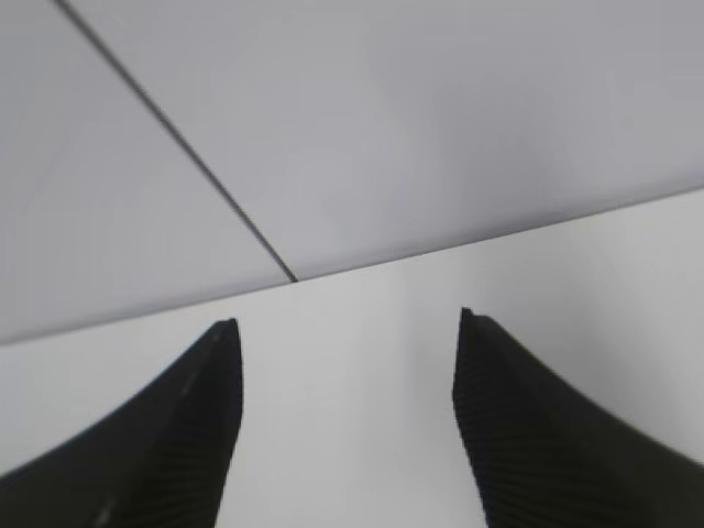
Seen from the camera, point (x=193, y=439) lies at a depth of 0.09 meters.
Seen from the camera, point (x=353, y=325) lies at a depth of 0.32 meters.
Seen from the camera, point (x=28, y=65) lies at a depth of 0.23 meters.
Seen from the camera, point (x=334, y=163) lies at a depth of 0.28 meters.
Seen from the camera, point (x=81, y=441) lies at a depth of 0.07 meters.
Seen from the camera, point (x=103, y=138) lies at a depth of 0.26 meters.
